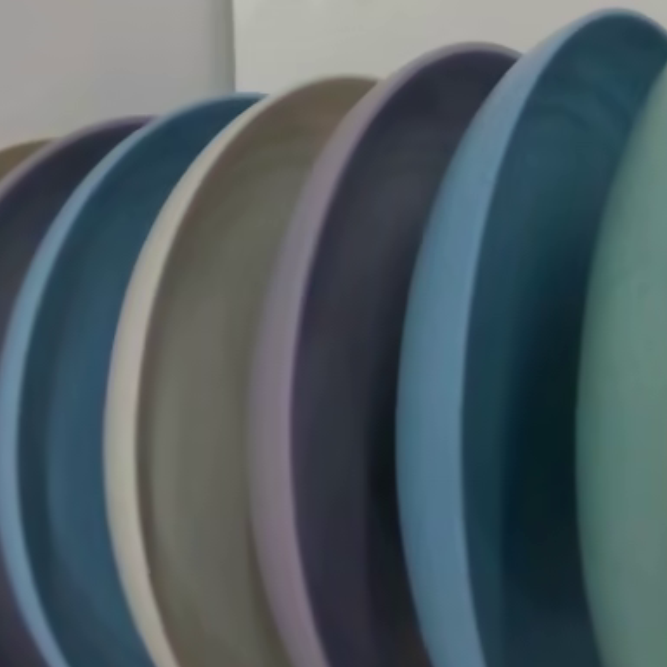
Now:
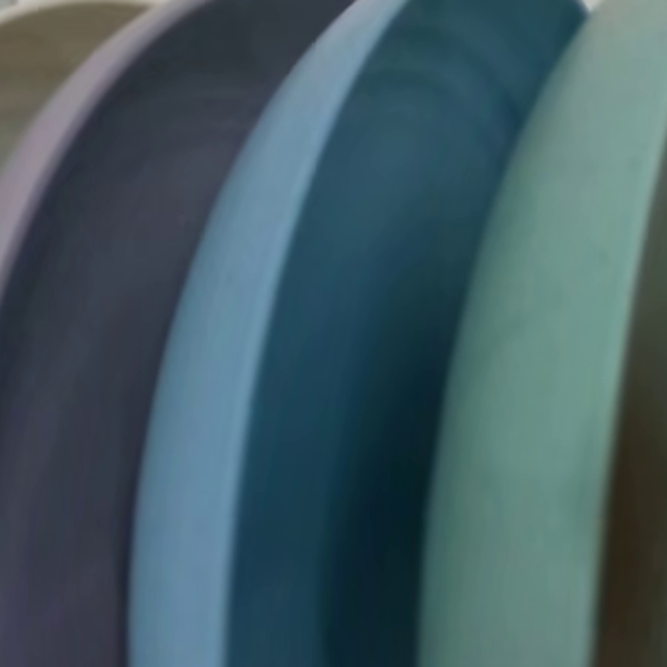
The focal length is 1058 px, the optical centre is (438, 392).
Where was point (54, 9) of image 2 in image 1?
[304, 90]
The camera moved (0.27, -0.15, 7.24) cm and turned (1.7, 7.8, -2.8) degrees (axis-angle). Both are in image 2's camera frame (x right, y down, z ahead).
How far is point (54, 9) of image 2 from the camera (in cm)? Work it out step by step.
Same point in image 1: (304, 90)
Lens distortion: small
Without the rotation = (304, 90) rotated by (-1.7, -7.8, 2.8) degrees = (171, 106)
Disparity in x = 171 - 54 = 117 px
Pixels from centre = 171 - 438 = -267 px
Depth = (focal length * move right - pixels from centre * move ahead) / disparity = (1058 * 0.27 - (-267) * 7.24) / 117 = (285.66 - (-1933.08)) / 117 = 2218.74 / 117 = 19.0 cm
